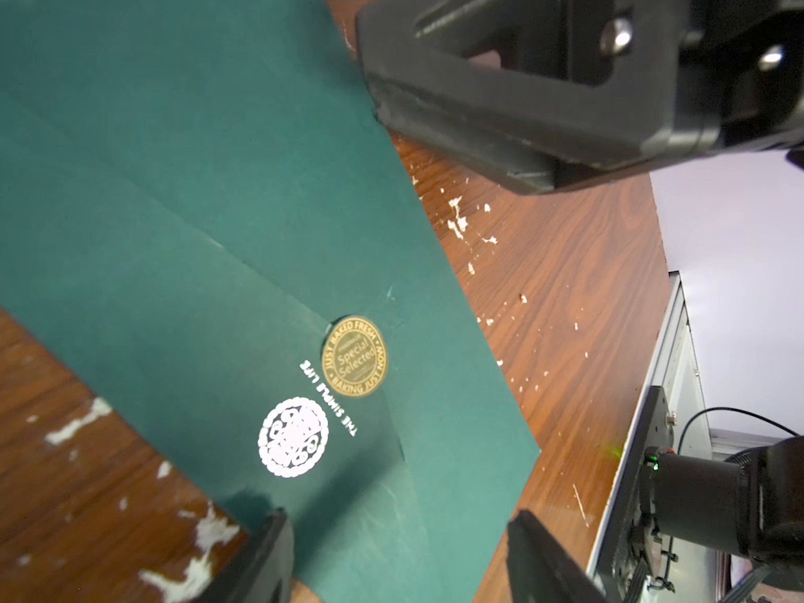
Checking the green envelope seen at [151, 170] against the round gold seal seen at [356, 359], the one nearer my gripper is the round gold seal.
